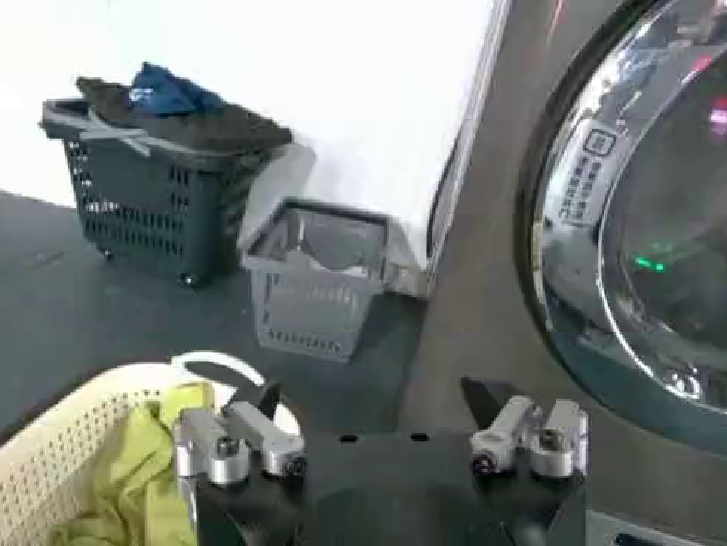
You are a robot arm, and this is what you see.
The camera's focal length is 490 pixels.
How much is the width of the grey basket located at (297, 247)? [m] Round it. Around 0.26 meters.
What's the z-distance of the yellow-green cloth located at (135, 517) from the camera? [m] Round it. Around 0.57 meters.
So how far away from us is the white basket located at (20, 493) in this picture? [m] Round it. Around 0.50 meters.
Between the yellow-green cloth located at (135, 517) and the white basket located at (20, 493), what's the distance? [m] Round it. Around 0.13 meters.
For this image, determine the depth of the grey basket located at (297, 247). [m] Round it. Around 1.34 meters.
